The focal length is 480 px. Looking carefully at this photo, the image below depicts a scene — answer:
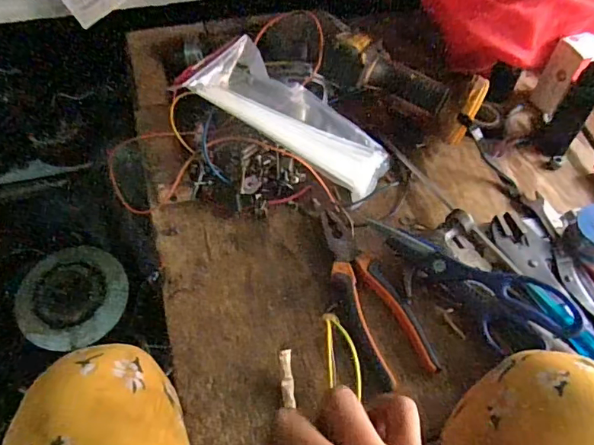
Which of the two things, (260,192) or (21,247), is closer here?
(260,192)

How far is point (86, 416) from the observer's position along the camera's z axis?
1.102ft

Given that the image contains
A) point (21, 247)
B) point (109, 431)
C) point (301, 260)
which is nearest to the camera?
point (109, 431)

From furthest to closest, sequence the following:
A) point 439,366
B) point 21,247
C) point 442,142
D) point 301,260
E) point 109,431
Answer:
1. point 21,247
2. point 442,142
3. point 301,260
4. point 439,366
5. point 109,431

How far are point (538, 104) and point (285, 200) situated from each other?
0.372 m

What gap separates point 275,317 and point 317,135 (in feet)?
0.680

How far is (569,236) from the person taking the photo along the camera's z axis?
50.7 cm

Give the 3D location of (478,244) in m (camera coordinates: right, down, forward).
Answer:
(0.188, 0.023, 0.497)

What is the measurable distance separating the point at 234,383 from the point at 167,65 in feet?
1.399

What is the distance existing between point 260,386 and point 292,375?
0.100ft

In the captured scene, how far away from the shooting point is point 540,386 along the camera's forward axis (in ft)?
1.020

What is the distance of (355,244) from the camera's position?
0.485 m

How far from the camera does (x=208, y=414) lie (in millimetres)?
403

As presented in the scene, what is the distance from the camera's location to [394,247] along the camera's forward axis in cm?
47.6

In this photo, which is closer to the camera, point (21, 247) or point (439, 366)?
point (439, 366)

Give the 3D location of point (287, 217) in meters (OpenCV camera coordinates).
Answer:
(-0.010, -0.005, 0.524)

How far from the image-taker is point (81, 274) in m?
0.704

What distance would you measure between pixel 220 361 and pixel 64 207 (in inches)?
21.61

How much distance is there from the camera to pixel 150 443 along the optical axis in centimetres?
34.8

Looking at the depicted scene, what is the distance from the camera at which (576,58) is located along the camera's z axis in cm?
57.3

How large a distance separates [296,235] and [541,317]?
24.2 cm

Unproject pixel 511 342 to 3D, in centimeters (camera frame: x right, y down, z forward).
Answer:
(18.5, 10.3, 41.4)

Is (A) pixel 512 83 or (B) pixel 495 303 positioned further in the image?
(A) pixel 512 83
